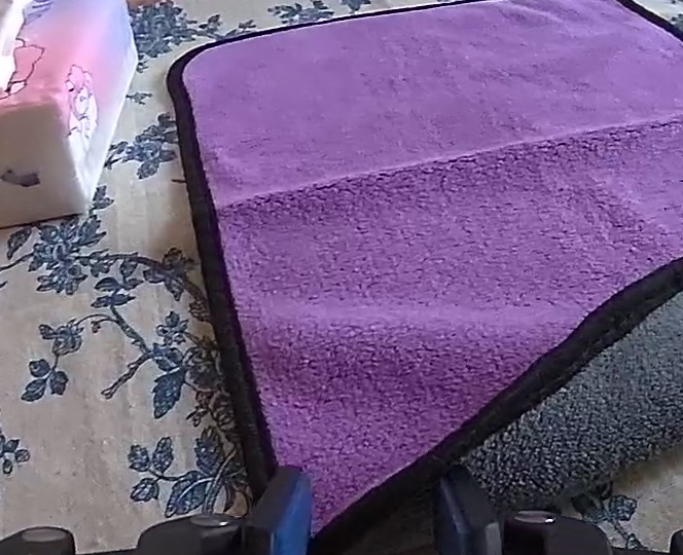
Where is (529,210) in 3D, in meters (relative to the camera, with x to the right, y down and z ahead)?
(0.066, -0.024, 0.267)

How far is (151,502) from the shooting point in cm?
18.9

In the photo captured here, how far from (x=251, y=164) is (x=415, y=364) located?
0.13m

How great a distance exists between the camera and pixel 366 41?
391 millimetres

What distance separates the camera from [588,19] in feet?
1.32

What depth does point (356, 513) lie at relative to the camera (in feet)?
0.52

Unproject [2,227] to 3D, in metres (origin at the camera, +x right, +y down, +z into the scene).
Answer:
(-0.137, -0.021, 0.289)

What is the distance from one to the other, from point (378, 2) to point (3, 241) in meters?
0.27

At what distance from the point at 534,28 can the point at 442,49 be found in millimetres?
61

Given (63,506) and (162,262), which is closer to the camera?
(63,506)

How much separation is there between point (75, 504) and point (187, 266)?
0.320 feet

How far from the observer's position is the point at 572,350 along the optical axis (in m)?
0.18

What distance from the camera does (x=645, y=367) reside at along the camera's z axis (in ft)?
0.60

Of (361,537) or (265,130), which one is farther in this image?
(265,130)

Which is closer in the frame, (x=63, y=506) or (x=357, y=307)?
(x=63, y=506)

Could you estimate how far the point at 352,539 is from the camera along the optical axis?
15.7 cm

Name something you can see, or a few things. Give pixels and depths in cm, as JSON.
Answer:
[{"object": "purple towel", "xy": [473, 172], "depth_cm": 28.5}]

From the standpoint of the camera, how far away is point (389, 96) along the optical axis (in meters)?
0.34
